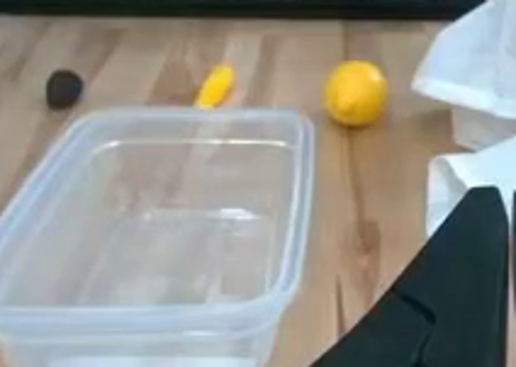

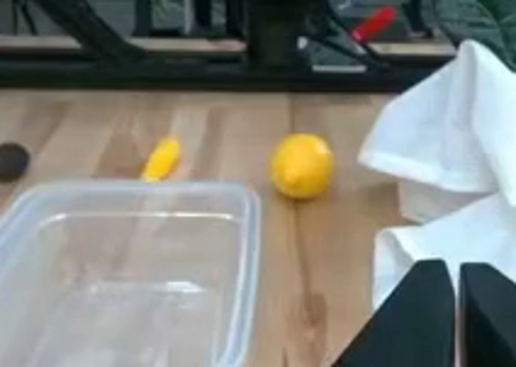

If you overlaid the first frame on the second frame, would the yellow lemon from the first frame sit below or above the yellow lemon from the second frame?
Above

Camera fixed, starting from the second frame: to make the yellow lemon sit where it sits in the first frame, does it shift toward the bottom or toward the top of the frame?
Toward the top

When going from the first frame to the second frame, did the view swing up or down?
Up

